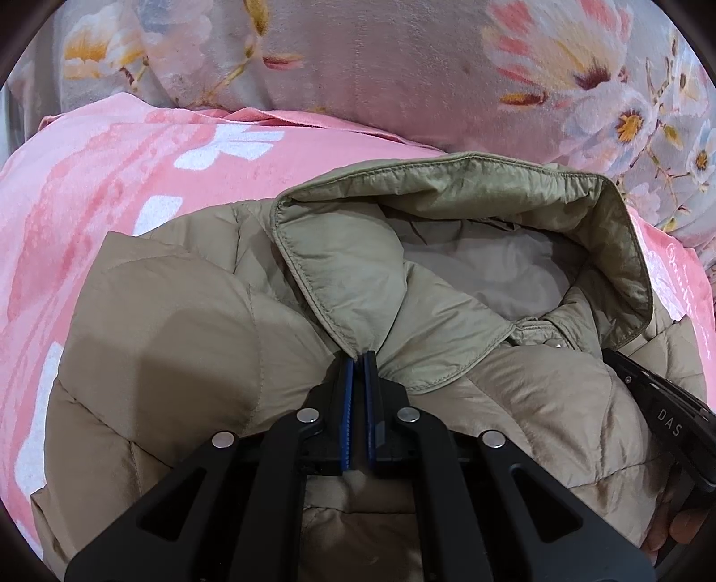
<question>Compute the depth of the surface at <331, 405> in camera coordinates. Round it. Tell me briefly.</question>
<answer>8 centimeters or so.</answer>
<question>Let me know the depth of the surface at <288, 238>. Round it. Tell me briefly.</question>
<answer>The camera is 12 centimeters from the surface at <288, 238>.</answer>
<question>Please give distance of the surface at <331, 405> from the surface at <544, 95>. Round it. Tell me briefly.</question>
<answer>They're about 34 centimeters apart.</answer>
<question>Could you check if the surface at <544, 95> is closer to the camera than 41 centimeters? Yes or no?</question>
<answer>yes</answer>
